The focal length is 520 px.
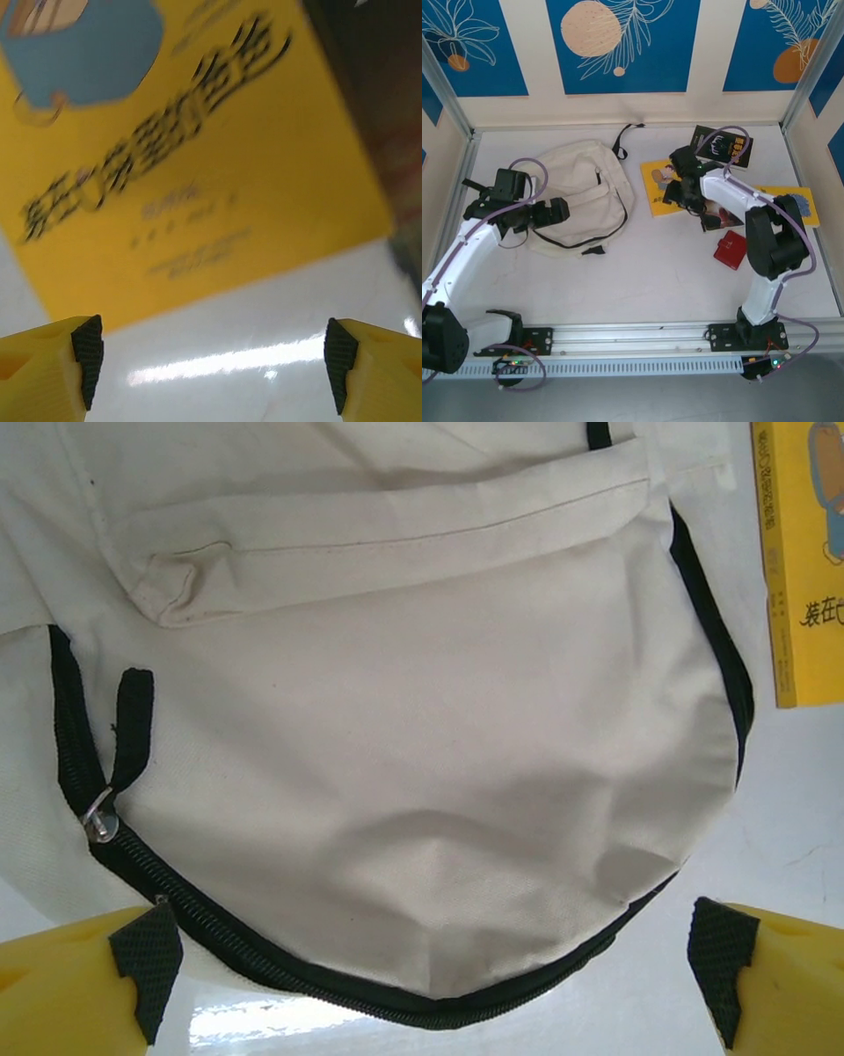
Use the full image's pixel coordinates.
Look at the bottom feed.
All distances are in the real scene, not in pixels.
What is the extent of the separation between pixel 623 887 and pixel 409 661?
126 mm

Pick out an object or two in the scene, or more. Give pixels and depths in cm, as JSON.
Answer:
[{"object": "soft cream canvas backpack", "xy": [423, 752], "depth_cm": 21.1}]

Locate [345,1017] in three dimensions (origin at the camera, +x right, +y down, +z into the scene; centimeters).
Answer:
(-3.4, 12.3, 22.7)

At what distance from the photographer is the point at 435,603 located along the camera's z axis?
0.219 meters

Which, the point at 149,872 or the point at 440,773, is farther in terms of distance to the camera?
the point at 440,773

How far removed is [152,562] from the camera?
0.568ft

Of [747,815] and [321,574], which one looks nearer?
[321,574]

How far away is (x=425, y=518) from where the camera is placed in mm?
207

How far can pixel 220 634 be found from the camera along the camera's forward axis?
185 millimetres

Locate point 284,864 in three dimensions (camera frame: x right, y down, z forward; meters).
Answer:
(-0.051, 0.047, 0.192)

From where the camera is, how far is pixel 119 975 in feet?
0.258

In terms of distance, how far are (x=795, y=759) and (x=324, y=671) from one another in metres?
0.309

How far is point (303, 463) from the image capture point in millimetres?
191

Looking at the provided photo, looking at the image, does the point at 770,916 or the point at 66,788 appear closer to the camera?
the point at 770,916

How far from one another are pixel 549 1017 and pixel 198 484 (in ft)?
0.931

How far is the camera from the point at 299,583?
18.9 cm

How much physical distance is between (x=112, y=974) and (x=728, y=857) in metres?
0.328

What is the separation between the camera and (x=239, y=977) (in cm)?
15.0
